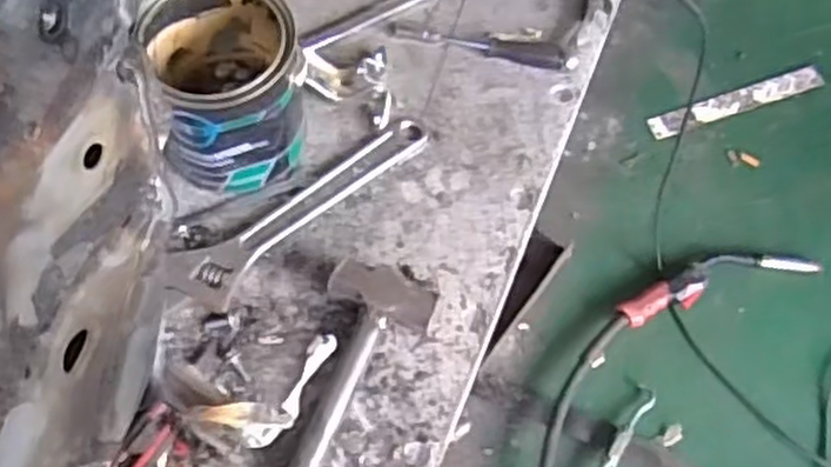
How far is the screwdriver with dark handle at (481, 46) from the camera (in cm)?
100.2
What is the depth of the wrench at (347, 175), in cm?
91.2
